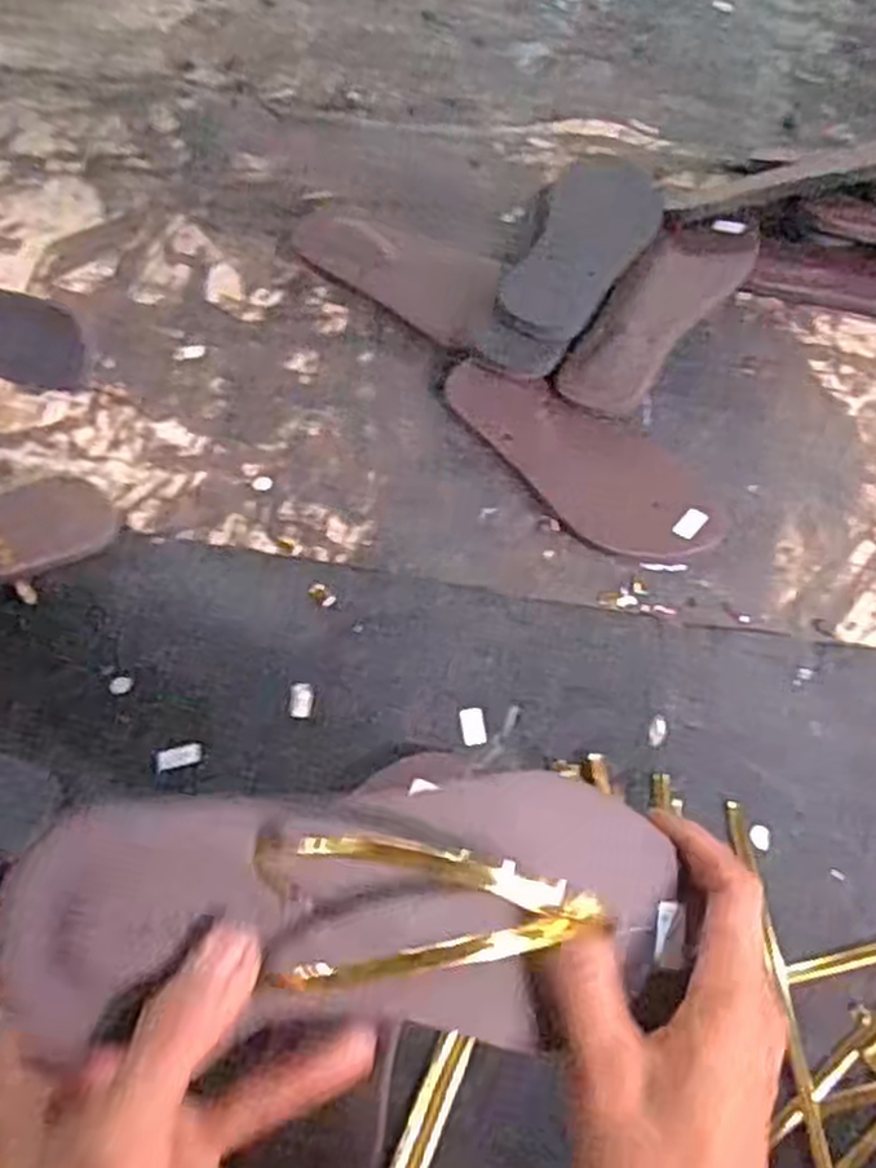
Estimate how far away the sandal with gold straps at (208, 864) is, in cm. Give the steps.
Opposite edges: (0, 930), (684, 909)
True span ≈ 23.6 cm
Span in pixels = √((684 - 0)² + (930 - 909)²) = 684 px
Focal length ≈ 950 px
Distance = focal length × true span / span in pixels = 950 × 23.6 / 684 = 32.8 cm
